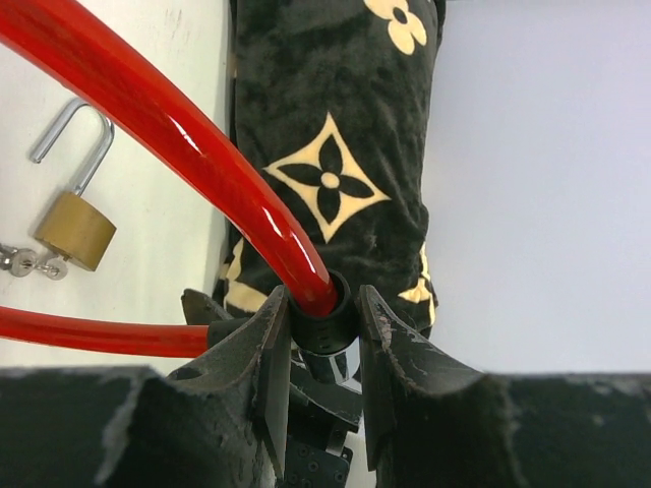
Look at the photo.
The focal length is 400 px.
[request] In terms of distance from the camera, by what margin does the point at (175, 230) exceed the brass padlock at (76, 229) in centimeters? Reply in plain English.
[reply] The depth gap between the brass padlock at (76, 229) and the farther point at (175, 230) is 14.4 centimeters.
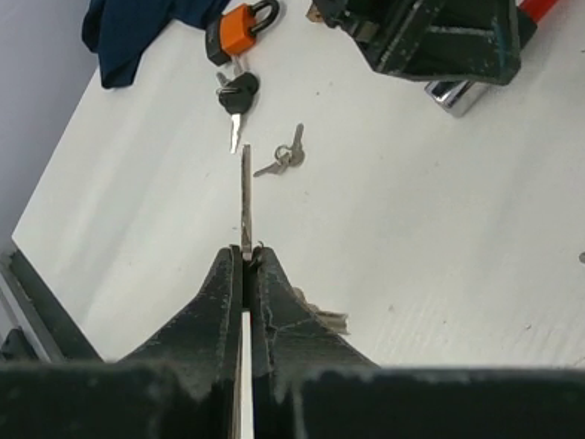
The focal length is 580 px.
[request] In terms of distance from the camera, by what margin does the black-headed key at (237, 98) exceed the point at (533, 264) in centimeters? Reply in plain English.
[reply] The depth gap between the point at (533, 264) and the farther black-headed key at (237, 98) is 18.9 centimeters.
